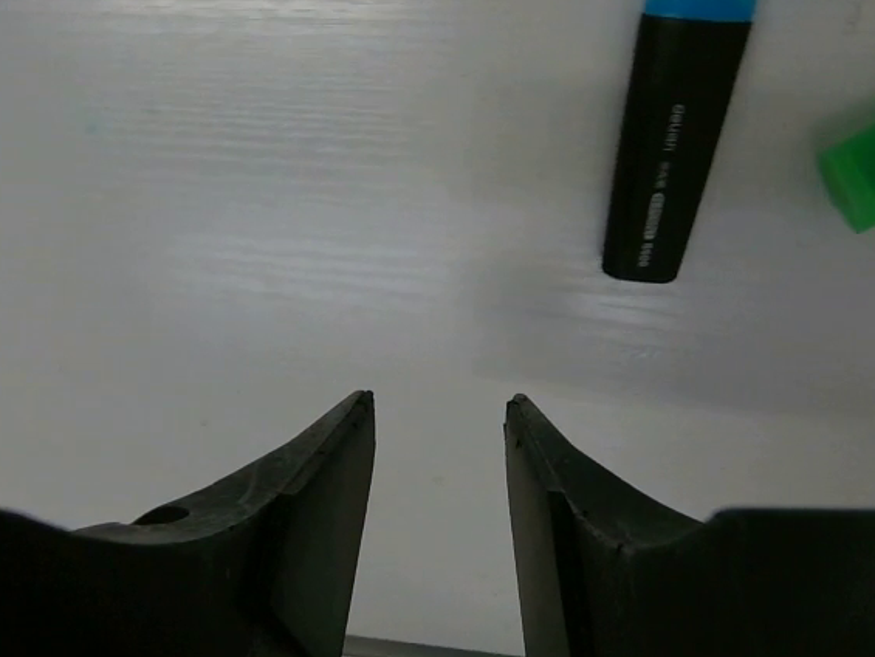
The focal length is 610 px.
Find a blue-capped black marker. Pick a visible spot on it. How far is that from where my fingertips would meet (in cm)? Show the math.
Where the fingertips would meet: at (437, 407), depth ~ 14.9 cm
Blue-capped black marker: at (697, 16), depth ~ 14.4 cm
Forward = object depth - fingertip depth = 14.4 - 14.9 = -0.5 cm
Right of the fingertips ~ 6.2 cm
Down from the fingertips ~ -9.4 cm
Total distance = sqrt(forward**2 + right**2 + down**2) = sqrt((-0.5)**2 + 6.2**2 + (-9.4)**2) = 11.3 cm
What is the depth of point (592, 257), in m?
0.195
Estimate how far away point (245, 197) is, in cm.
19.7
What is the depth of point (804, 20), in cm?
15.5
